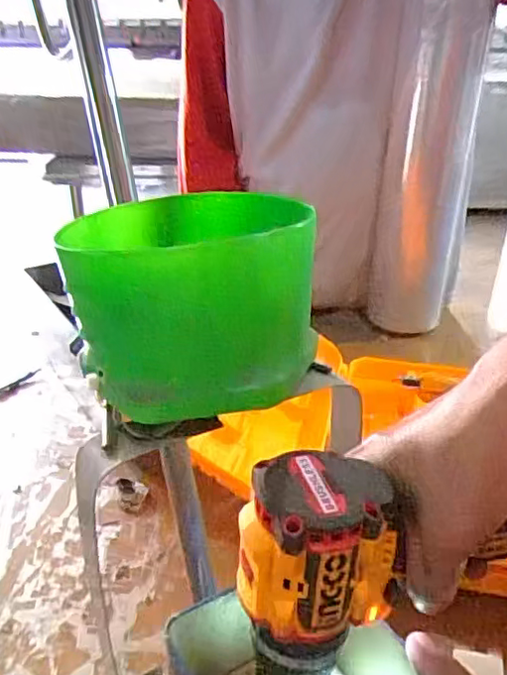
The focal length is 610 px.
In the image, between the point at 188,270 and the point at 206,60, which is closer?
the point at 188,270

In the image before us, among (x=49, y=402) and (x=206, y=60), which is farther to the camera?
(x=206, y=60)

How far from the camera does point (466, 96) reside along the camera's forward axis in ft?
2.790

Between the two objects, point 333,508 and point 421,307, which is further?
point 421,307

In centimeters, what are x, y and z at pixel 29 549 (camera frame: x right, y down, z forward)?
(-22.7, 21.5, 60.1)

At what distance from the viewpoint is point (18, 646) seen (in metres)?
0.512

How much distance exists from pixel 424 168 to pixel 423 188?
0.097ft

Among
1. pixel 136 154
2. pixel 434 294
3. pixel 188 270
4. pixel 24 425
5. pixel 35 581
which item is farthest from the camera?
pixel 136 154

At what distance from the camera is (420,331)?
1.031 m

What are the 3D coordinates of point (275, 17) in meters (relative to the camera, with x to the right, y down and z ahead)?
(0.033, -0.483, 0.928)

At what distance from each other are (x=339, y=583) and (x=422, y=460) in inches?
2.68

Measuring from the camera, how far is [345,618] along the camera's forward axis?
0.284 m

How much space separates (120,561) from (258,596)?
35.7 centimetres

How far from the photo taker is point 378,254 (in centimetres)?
98.5

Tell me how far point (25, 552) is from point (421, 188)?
73.7cm

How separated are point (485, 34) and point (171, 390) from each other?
2.443 ft

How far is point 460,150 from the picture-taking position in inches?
35.58

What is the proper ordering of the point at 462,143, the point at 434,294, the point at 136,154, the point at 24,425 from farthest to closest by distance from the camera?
1. the point at 136,154
2. the point at 434,294
3. the point at 462,143
4. the point at 24,425

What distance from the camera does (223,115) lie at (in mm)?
981

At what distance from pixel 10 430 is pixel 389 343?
1.906 ft

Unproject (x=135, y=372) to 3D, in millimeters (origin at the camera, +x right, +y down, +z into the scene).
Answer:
(-52, 15, 264)

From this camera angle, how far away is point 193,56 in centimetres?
95.2

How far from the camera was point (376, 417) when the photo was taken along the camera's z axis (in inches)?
31.06
